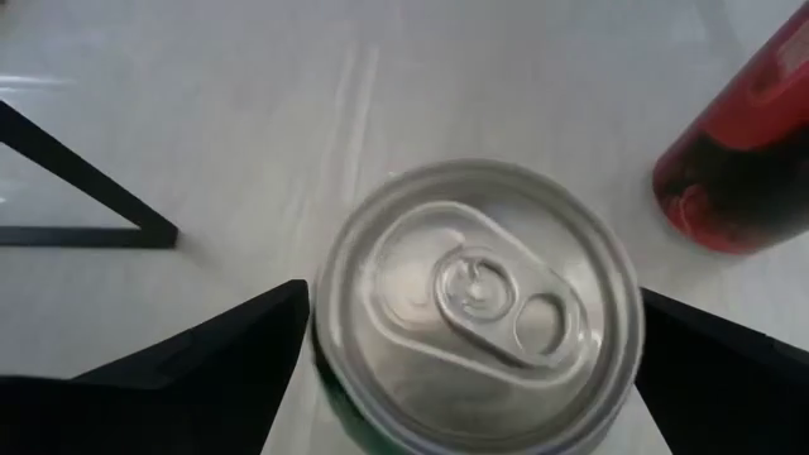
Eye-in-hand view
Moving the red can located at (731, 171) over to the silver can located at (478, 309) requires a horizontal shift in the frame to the left.
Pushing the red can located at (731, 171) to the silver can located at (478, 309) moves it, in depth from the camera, closer
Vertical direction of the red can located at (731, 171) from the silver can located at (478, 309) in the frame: up
